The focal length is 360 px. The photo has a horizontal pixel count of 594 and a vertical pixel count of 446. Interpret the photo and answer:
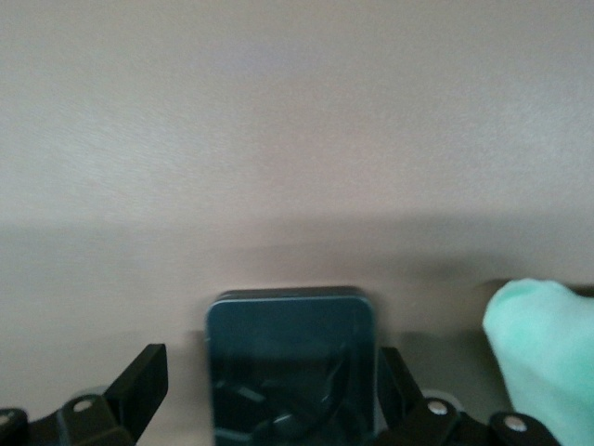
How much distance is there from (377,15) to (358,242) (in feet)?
0.330

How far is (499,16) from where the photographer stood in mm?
156

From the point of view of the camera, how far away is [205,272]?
164mm

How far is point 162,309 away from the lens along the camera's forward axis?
16.5 cm

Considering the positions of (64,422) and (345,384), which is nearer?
(64,422)

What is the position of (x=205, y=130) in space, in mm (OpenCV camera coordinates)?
(-42, -42, 160)

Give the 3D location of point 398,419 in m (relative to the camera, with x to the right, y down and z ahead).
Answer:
(0.033, 0.064, 0.117)

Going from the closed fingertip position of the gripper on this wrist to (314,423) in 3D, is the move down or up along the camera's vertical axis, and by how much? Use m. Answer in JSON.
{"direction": "down", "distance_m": 0.031}

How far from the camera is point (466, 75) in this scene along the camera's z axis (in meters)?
0.158

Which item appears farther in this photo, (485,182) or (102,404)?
(485,182)

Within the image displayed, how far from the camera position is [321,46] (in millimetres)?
157

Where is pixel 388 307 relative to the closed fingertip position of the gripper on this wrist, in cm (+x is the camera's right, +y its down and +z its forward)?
(5.2, -2.2, 0.1)

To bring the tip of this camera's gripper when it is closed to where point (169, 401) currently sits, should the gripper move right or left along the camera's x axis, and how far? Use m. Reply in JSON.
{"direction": "left", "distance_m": 0.051}

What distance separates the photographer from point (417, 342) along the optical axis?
0.166 metres

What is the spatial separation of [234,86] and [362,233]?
0.087 meters

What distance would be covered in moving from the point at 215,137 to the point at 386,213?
84mm

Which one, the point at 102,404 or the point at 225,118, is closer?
the point at 102,404

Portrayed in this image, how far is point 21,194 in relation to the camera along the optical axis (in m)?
0.162

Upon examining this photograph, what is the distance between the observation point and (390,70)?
158 millimetres

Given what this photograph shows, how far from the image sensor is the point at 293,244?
0.163m

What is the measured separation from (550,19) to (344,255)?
13.7 centimetres

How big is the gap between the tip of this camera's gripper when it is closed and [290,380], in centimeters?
1.3

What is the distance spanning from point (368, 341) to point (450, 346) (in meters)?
0.040

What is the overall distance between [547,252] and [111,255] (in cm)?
19.9

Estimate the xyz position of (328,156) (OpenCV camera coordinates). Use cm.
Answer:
(1.3, -3.0, 16.1)
